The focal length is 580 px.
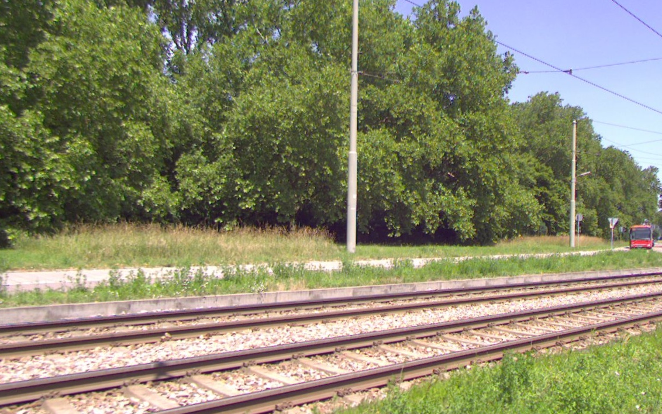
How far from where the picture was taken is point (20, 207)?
22589 millimetres

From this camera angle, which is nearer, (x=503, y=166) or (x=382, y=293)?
(x=382, y=293)

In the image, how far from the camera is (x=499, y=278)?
15958 mm

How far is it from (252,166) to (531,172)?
47211mm

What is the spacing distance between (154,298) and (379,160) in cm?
3187

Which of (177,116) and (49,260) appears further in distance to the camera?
(177,116)

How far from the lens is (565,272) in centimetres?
1844

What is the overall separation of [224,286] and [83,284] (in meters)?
2.74

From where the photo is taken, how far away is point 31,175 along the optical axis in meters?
22.3

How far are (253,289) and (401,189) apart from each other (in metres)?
29.1

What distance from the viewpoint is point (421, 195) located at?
1656 inches

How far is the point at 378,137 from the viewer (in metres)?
38.8

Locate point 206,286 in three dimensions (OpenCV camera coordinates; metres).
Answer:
(-2.31, 1.43, 10.84)

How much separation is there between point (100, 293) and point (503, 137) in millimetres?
43999

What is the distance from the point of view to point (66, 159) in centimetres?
2313

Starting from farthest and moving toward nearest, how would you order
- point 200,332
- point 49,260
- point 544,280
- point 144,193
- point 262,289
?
point 144,193
point 544,280
point 49,260
point 262,289
point 200,332

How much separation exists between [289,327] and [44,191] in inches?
710

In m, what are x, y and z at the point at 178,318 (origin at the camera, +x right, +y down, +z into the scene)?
(-2.31, 1.64, 8.85)

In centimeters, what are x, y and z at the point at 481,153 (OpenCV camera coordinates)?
(1259, -429, 4825)

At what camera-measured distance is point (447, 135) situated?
43.8 m

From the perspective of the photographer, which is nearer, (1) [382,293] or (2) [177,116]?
(1) [382,293]

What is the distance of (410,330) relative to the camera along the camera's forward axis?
7.80m

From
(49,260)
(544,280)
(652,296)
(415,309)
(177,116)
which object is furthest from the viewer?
(177,116)
